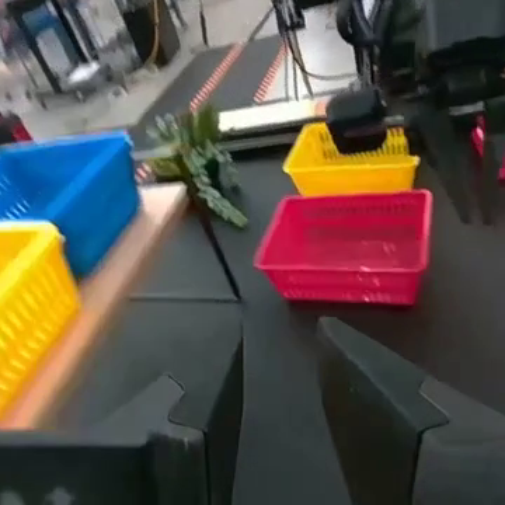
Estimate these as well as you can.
The estimated depth of the red basket at (342, 251) from the camera is forty-nine centimetres.
With respect to the gripper tips, the lateral displacement of the red basket at (342, 251) is ten centimetres right.
The forward distance from the fingertips along the tool axis to the blue basket at (84, 181) is twenty-two centimetres.
